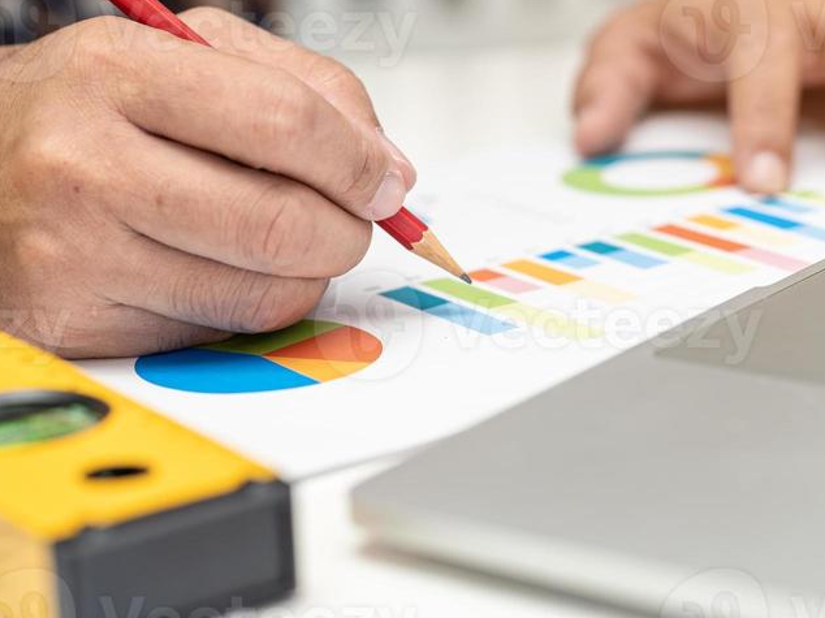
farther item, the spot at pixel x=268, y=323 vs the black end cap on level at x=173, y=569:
spot at pixel x=268, y=323
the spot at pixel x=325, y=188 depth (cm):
64
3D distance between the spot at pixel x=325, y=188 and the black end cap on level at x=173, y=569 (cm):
15
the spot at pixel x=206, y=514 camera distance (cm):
52
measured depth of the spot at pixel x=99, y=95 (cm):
65
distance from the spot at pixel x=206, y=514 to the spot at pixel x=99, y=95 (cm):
16
